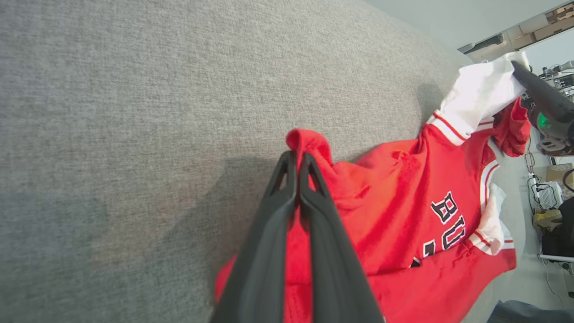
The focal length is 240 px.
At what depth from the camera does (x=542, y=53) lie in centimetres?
225.5

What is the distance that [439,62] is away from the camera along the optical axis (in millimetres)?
371

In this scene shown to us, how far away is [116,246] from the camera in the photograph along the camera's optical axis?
10.5 centimetres

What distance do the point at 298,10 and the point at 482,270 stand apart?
1.116 feet

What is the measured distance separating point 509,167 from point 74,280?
25.84 inches

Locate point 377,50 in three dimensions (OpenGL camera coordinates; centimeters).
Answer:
(10.1, 12.3, -25.8)

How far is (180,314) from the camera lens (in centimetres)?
11.6

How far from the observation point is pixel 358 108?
21.4 centimetres

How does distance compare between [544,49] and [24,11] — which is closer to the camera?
[24,11]

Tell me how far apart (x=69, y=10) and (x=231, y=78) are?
0.270ft

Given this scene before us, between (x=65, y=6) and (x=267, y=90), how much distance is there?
0.361 feet

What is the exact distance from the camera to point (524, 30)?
2902 mm

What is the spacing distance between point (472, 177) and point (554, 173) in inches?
109.67

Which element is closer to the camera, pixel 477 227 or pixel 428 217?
pixel 428 217

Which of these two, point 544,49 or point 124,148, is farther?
point 544,49

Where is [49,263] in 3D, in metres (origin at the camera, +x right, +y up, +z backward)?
(-0.092, -0.040, -0.092)

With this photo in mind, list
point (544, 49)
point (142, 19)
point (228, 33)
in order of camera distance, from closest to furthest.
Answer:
point (142, 19), point (228, 33), point (544, 49)

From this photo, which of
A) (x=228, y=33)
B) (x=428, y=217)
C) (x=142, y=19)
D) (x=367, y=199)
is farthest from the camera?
(x=428, y=217)

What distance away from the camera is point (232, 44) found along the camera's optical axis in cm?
15.1

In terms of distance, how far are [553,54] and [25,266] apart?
143.00 inches

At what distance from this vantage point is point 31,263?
0.089 metres

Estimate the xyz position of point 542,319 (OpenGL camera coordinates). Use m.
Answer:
(0.717, -0.447, -0.643)

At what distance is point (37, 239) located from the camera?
9.1 centimetres
